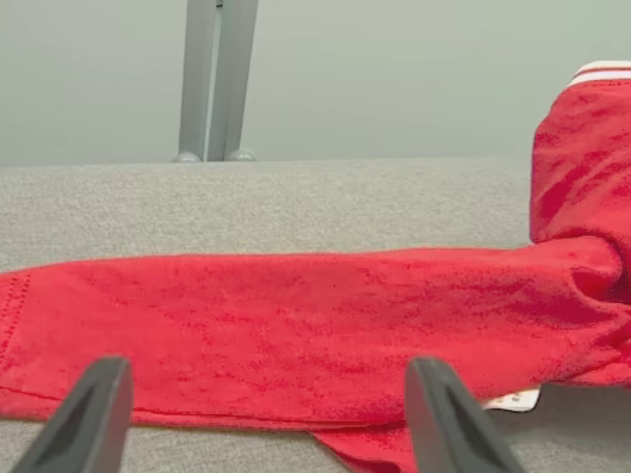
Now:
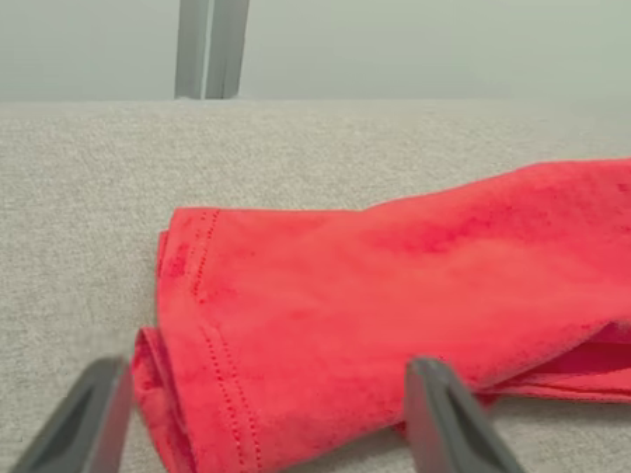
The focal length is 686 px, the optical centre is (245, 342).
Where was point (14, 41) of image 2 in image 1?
[26, 101]
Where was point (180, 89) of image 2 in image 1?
[182, 152]
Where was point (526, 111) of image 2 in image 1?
[510, 171]
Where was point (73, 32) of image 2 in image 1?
[82, 93]
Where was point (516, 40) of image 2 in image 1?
[507, 95]
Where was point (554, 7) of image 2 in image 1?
[543, 64]
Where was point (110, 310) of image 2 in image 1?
hidden
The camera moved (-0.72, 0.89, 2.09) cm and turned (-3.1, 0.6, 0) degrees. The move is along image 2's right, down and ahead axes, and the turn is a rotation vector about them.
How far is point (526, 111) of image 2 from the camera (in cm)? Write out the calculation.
Match in image 1: (510, 171)
Lens distortion: small
Without the rotation = (510, 171) rotated by (3.1, -0.6, 0) degrees = (506, 132)
Disparity in y = 132 - 111 = 21 px
Pixels from centre = 132 - 342 = -210 px
Depth = (focal length · move down - pixels from centre · move ahead) / disparity = (686 · 0.89 - (-210) · 2.09) / 21 = (610.54 - (-438.9)) / 21 = 1049.44 / 21 = 50.0 cm
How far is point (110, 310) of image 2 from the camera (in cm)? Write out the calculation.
Match in image 1: hidden, so can't triangulate
Estimated depth ≈ 24.6 cm
